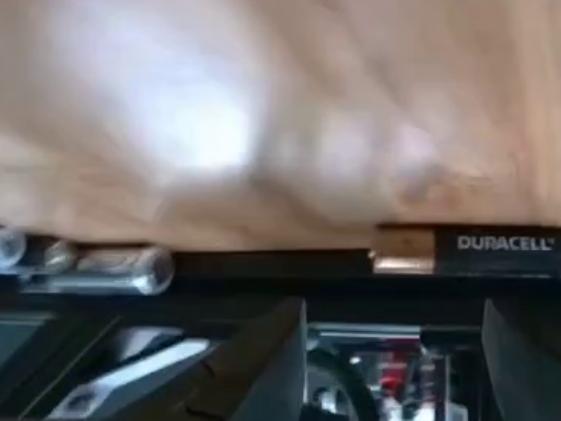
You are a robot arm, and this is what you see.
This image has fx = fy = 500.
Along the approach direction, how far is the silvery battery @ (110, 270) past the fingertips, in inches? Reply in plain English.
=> Along the gripper's pointing direction, the silvery battery @ (110, 270) lies ahead of the fingertips by 1.5 inches.
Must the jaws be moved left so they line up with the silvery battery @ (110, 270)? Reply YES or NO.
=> YES
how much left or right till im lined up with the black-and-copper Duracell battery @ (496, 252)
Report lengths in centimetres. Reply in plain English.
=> The horizontal offset in the image from the tool tip to the black-and-copper Duracell battery @ (496, 252) is 2.0 centimetres to the right.
